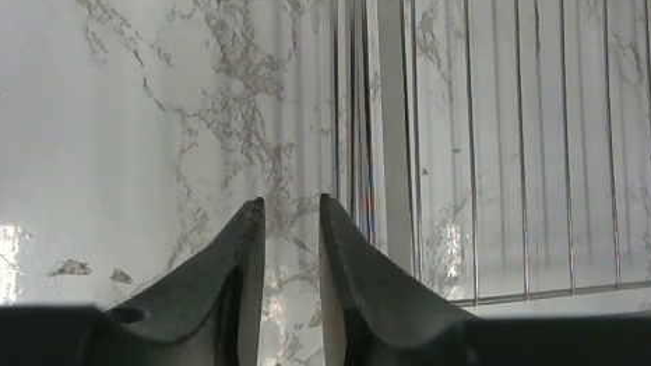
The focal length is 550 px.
Which side would I find the rack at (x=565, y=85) on relative to my fingers, left or right?
A) right
B) left
A
Along the gripper's axis, how far is the rack ahead of the jaws?
A) 88 millimetres
B) 147 millimetres
C) 243 millimetres
B
